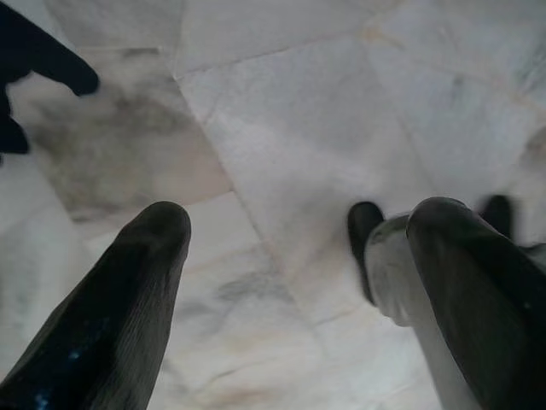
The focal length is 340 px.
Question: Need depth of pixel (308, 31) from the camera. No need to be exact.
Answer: Approximately 23 inches.

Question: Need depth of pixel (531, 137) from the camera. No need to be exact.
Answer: Approximately 23 inches.

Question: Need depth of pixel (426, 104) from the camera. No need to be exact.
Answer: Approximately 23 inches.

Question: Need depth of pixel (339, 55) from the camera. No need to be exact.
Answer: Approximately 23 inches.

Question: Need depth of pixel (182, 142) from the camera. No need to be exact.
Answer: Approximately 24 inches.

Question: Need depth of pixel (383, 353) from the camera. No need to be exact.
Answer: Approximately 25 inches.

